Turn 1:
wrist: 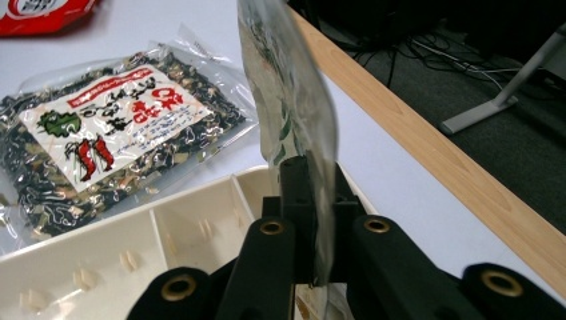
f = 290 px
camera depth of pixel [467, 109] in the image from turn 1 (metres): 1.40
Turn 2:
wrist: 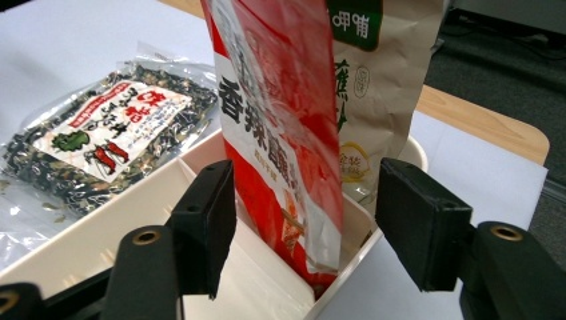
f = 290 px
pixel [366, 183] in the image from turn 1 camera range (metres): 0.25
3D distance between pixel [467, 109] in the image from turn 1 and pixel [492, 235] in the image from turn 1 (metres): 1.41
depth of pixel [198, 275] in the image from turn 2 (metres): 0.07
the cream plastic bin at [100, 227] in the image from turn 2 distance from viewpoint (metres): 0.19
